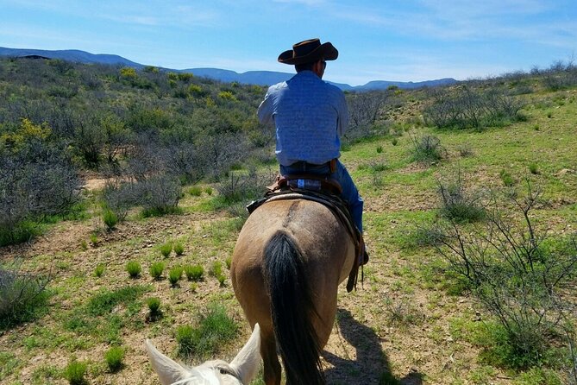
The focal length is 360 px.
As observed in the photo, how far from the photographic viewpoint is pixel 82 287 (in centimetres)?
478

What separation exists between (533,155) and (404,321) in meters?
6.59

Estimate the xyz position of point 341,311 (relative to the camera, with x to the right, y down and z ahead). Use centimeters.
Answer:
(60, 134, 409)

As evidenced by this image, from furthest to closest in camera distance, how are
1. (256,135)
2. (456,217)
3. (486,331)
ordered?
(256,135)
(456,217)
(486,331)

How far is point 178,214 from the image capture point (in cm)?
752

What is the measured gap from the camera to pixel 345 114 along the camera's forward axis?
118 inches

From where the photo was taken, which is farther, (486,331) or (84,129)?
(84,129)

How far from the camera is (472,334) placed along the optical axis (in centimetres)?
342

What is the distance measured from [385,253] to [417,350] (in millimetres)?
1989

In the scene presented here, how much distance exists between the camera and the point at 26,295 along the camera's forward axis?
4.23 metres

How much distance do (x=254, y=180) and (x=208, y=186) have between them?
6.15ft

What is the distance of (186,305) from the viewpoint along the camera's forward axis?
4.29 meters

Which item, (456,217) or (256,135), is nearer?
(456,217)

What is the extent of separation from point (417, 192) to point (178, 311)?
5195 millimetres

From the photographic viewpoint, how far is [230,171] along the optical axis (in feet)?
37.1

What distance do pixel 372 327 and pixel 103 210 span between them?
601 centimetres

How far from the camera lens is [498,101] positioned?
45.5ft

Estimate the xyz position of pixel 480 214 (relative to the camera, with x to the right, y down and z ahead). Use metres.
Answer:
(3.06, 0.35, 5.76)

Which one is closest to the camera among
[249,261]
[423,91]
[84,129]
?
[249,261]

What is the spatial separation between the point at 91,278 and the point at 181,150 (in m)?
7.07

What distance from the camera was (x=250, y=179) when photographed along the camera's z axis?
8719 mm

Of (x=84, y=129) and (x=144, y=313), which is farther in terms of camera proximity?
(x=84, y=129)

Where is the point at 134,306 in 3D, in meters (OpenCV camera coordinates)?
(-1.80, 1.34, 4.24)
